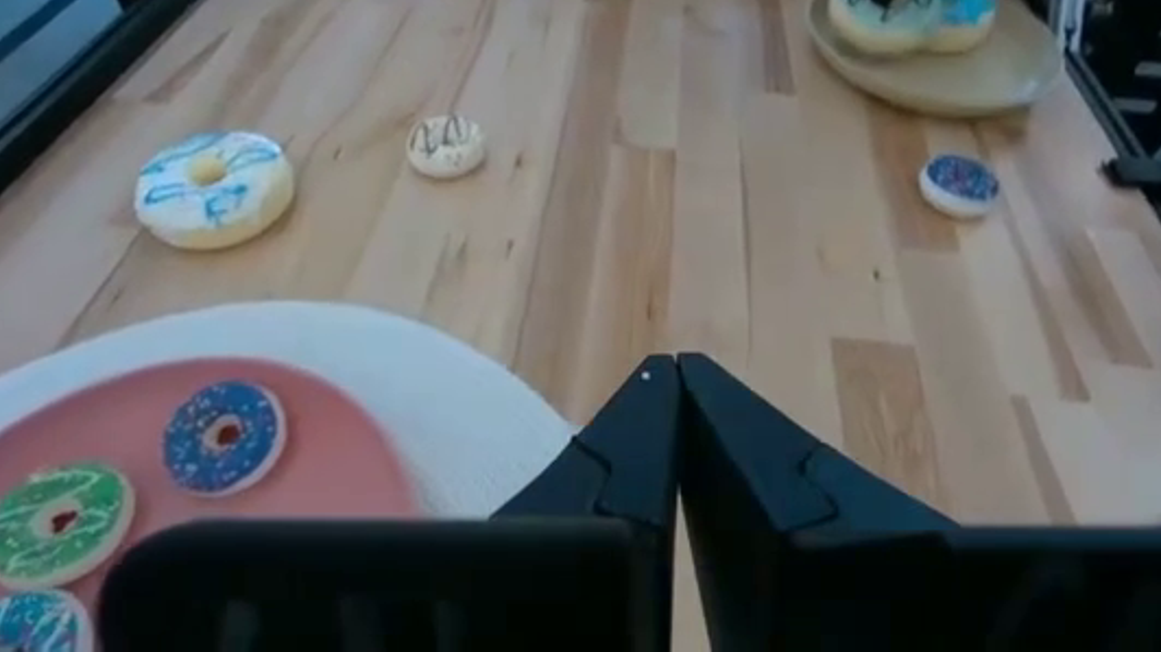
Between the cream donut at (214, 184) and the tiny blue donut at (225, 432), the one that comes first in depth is the tiny blue donut.
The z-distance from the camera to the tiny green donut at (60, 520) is 10.7 inches.
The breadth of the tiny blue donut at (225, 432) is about 1.9 inches.
